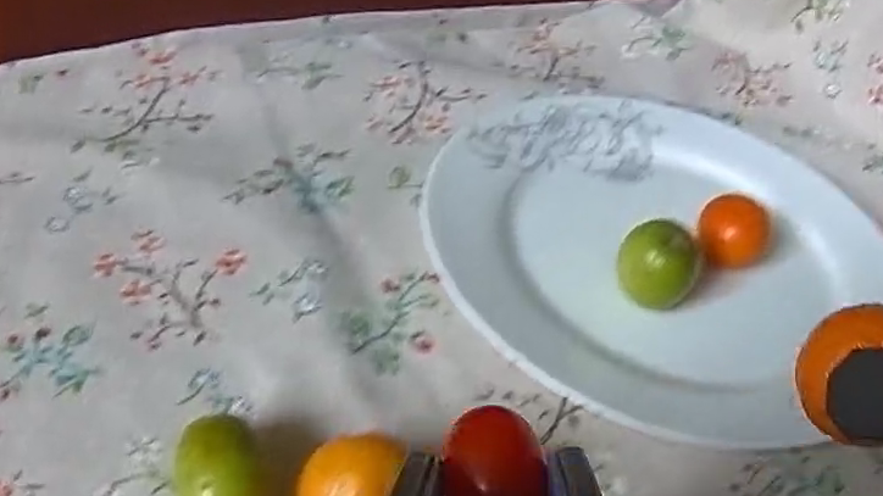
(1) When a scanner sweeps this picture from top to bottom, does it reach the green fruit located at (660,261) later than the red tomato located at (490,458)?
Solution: no
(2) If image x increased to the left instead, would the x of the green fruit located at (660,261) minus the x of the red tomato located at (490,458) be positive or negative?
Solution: negative
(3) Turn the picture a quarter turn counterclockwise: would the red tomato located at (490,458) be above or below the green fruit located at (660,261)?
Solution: below
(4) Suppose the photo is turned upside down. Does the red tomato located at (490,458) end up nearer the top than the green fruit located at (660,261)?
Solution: yes
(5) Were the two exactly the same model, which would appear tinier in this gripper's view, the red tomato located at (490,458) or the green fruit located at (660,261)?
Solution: the green fruit
